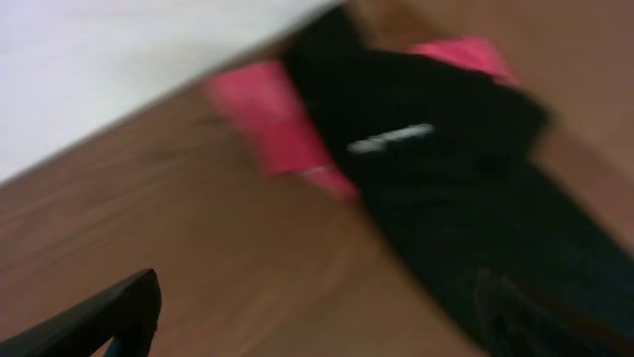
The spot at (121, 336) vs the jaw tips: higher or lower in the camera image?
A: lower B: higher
A: lower

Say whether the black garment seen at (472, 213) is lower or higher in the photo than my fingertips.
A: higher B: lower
A: higher

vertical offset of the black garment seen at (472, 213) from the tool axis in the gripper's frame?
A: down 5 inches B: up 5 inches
A: down 5 inches

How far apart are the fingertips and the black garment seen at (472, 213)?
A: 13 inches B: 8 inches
A: 13 inches

